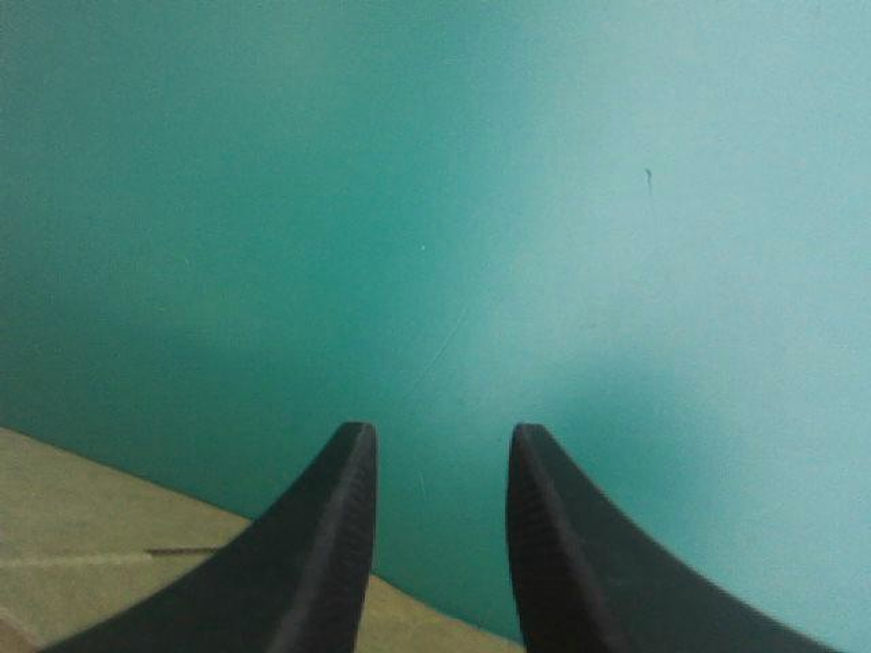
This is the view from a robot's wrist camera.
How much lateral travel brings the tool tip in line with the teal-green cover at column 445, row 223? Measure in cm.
Right: 0.3 cm.
